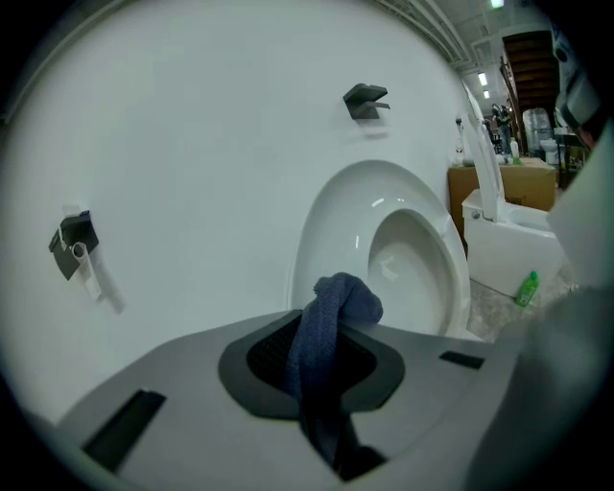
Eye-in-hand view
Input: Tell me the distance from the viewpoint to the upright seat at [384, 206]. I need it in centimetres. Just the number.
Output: 16.3
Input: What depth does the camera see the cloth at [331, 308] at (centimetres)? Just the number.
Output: 9.1
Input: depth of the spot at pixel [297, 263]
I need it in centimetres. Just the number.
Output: 13.2
